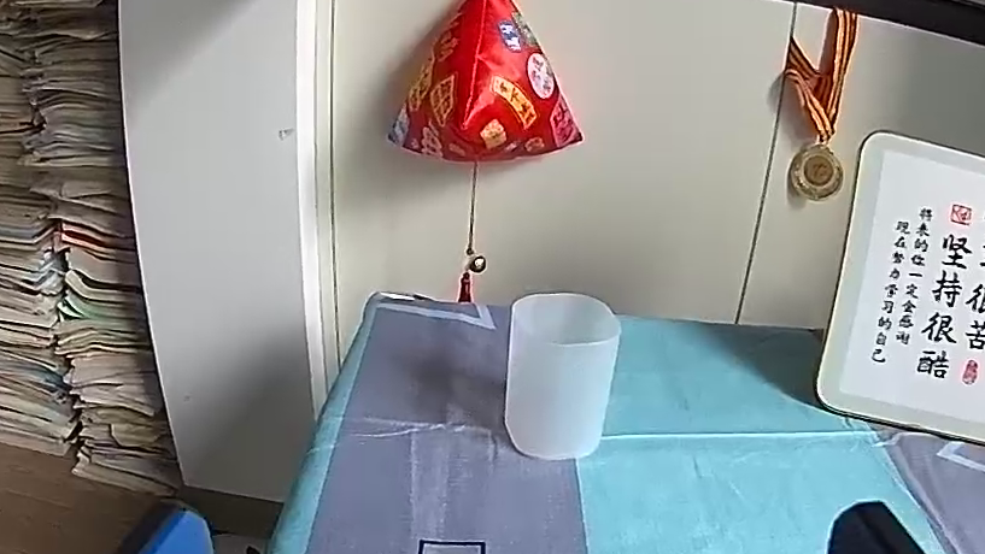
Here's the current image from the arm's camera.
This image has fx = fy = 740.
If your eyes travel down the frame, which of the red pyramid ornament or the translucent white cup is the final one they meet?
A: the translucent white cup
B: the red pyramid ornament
A

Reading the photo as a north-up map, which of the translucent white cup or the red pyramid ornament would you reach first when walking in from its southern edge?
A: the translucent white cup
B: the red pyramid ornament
A

